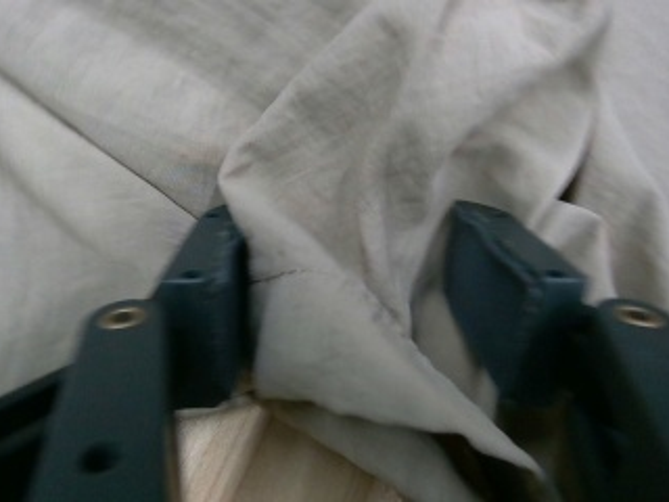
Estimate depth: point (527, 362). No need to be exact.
0.08 m.

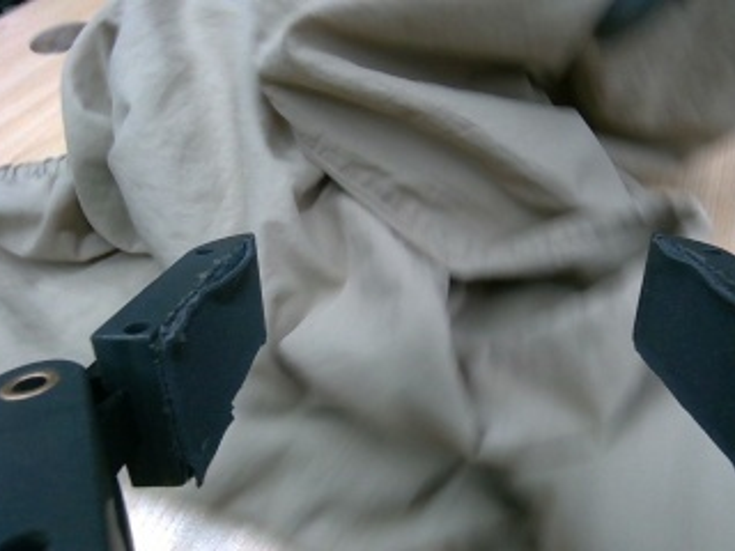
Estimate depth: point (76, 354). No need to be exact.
0.23 m.

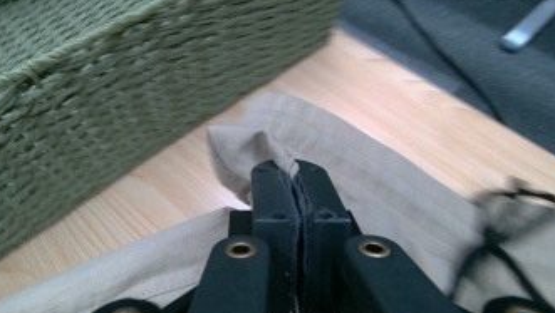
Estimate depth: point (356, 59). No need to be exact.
0.35 m.

